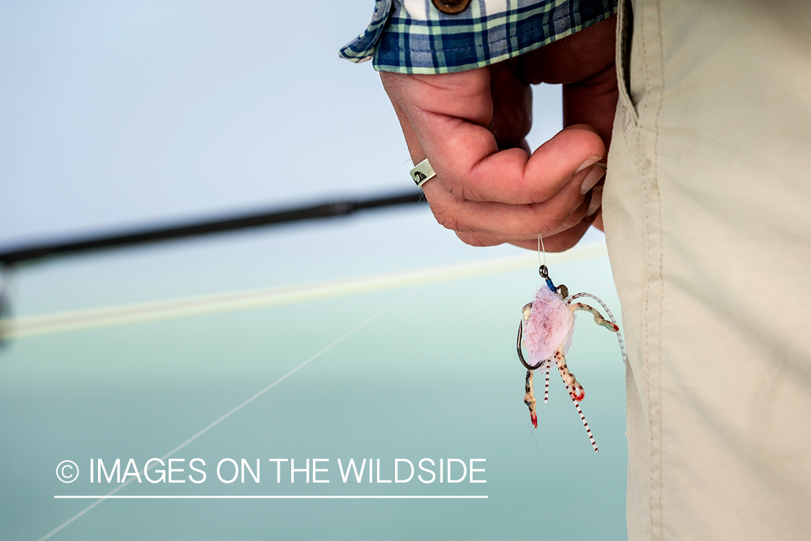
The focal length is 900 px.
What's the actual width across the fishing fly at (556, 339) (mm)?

39 millimeters

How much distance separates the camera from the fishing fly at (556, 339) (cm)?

32.9 centimeters

